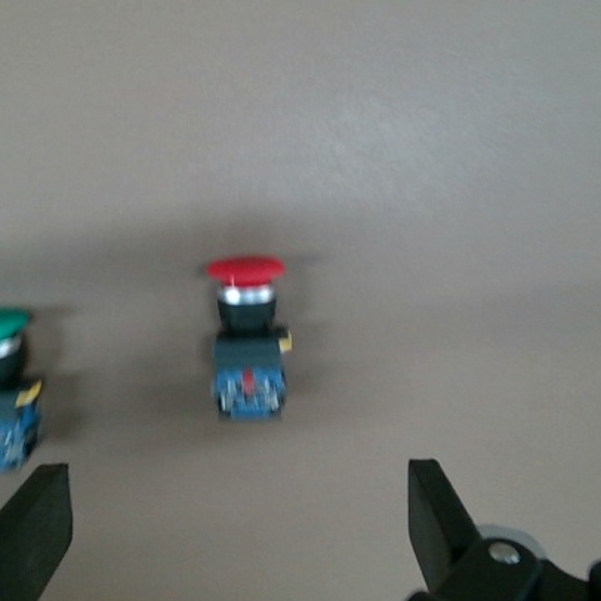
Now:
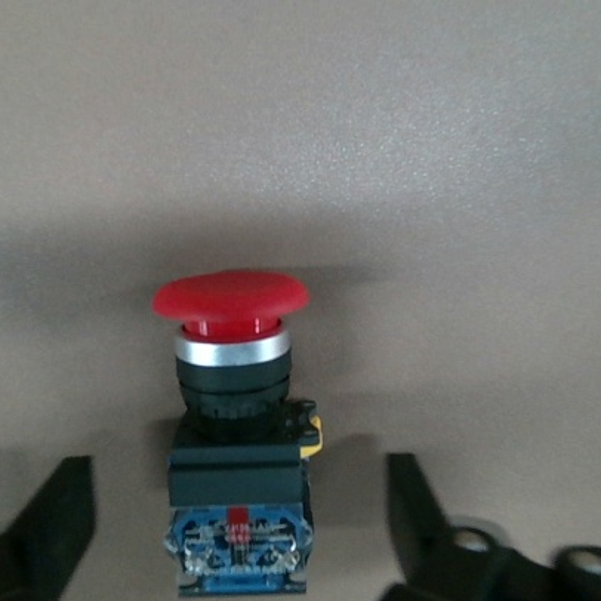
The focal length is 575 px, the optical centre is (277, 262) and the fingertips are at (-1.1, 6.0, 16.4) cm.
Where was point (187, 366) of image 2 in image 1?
[222, 304]
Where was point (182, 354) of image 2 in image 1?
[220, 298]
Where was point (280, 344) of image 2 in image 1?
[271, 294]
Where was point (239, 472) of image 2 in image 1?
[249, 355]
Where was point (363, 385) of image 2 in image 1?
[315, 316]
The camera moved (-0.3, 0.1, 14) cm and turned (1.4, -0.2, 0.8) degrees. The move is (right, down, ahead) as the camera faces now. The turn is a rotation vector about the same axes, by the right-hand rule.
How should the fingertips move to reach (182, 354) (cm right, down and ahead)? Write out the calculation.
Match in image 1: (220, 298)
Lens distortion: small
Without the rotation = (220, 298) rotated by (-1.4, 0.2, -0.8) degrees = (223, 313)
Shift in x = 223 - 182 = 41 px
Pixels from centre = 223 - 277 = -54 px
Depth = (focal length * move right - pixels from centre * move ahead) / shift = (575 * (-0.3) - (-54) * 14) / 41 = (-172.5 - (-756)) / 41 = 583.5 / 41 = 14.2 cm
Right of the camera = (x - centre x) * depth / focal length = (182 - 277) * 14.2 / 575 = -2.3 cm
Down from the camera = (y - centre y) * depth / focal length = (354 - 262) * 14.2 / 575 = 2.3 cm
Offset = (right, down, depth) - fingertips = (-2.3, 2.3, 14.2) - (-1.1, 6.0, 16.4) = (-1.2, -3.7, -2.2) cm
Would closing now pinch that exact spot? no
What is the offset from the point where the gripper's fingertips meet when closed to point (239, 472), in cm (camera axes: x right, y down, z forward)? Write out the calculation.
Match in image 1: (249, 355)
Lens distortion: small
Without the rotation = (249, 355) rotated by (-1.4, 0.2, -0.8) degrees = (252, 370)
Shift in y = 370 - 472 = -102 px
Pixels from centre = 370 - 262 = 108 px
Depth = (focal length * move down - pixels from centre * move ahead) / shift = (575 * 0.1 - 108 * 14) / (-102) = (57.5 - 1512) / (-102) = -1454.5 / (-102) = 14.3 cm
Right of the camera = (x - centre x) * depth / focal length = (239 - 277) * 14.3 / 575 = -0.9 cm
Down from the camera = (y - centre y) * depth / focal length = (472 - 262) * 14.3 / 575 = 5.2 cm
Offset = (right, down, depth) - fingertips = (-0.9, 5.2, 14.3) - (-1.1, 6.0, 16.4) = (0.2, -0.8, -2.1) cm
Would closing now pinch that exact spot? maybe
